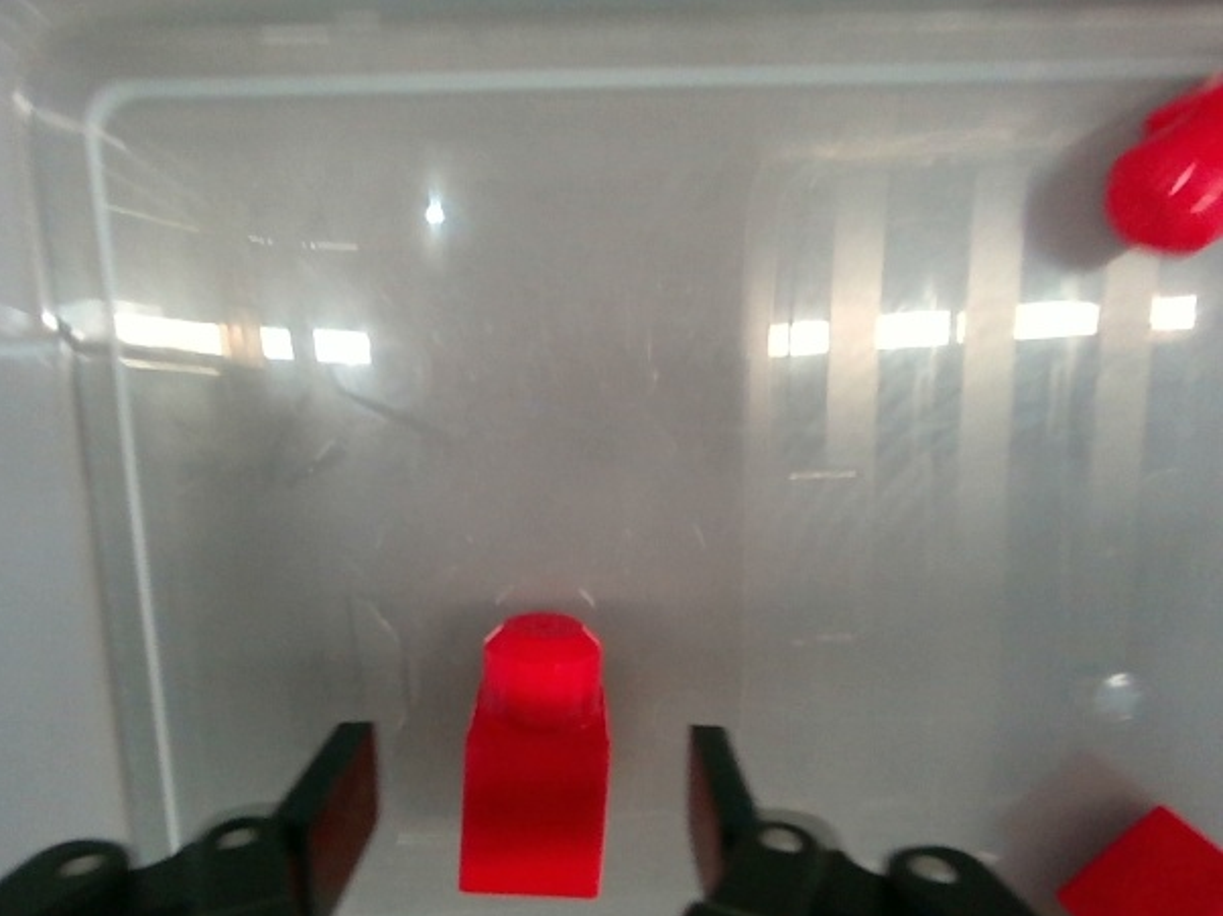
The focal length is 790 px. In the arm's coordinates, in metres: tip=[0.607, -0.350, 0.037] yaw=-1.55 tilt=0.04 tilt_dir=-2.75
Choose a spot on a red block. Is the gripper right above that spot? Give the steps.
Red block: at (535, 778)
Spot straight below the gripper: (529, 791)
Gap right in the image ≈ 0.001 m
Gap up in the image ≈ 0.006 m
Image right, in the arm's axes = (cos(yaw), sin(yaw)) = (cos(-1.55), sin(-1.55)) = (0.021, -1.000)
Image up, in the arm's axes = (-sin(yaw), cos(yaw)) = (1.000, 0.021)
Move = gap right * image right + gap up * image up = 0.001 * (0.021, -1.000) + 0.006 * (1.000, 0.021) = (0.006, -0.001) m
Goal = tip + move = (0.607, -0.350) + (0.006, -0.001) = (0.613, -0.351) m
Length of the move = sqrt(0.006^2 + (-0.001)^2) = 0.006 m
Lined up (within 0.02 m)? 0.006 < 0.02, so yes
